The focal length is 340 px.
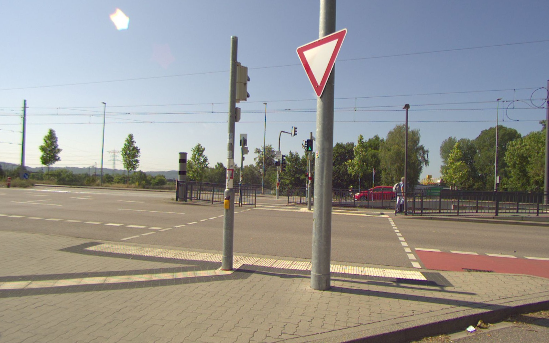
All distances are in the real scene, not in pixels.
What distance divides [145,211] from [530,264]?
10.8 meters

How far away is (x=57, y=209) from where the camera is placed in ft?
37.2

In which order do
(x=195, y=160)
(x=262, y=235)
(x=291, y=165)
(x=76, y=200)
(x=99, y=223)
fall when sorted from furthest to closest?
(x=291, y=165) → (x=195, y=160) → (x=76, y=200) → (x=99, y=223) → (x=262, y=235)

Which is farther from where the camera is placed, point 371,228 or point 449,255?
point 371,228

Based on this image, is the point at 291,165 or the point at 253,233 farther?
the point at 291,165

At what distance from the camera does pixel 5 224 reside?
324 inches

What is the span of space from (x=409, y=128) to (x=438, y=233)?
65.3m

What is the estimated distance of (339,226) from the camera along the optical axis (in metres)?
10.2

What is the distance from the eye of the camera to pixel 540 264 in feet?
20.8

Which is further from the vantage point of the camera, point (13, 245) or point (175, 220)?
point (175, 220)

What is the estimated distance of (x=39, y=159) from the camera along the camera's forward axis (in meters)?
51.8

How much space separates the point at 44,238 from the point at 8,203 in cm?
823

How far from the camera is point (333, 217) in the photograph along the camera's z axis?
1244cm

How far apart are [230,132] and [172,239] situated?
326cm

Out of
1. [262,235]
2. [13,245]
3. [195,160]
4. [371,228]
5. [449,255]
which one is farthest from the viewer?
[195,160]

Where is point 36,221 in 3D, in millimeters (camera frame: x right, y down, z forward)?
(-6219, 1253, 8795)

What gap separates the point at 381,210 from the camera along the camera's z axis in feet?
51.9

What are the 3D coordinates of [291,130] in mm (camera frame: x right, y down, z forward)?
(1643, -3741, 32202)

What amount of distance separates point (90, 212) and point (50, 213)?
114 cm

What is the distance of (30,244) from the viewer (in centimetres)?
608

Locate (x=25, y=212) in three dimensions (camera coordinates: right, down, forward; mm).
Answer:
(-7719, 1224, 10469)

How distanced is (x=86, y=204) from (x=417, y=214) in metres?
13.4

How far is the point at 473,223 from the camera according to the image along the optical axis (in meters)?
12.4
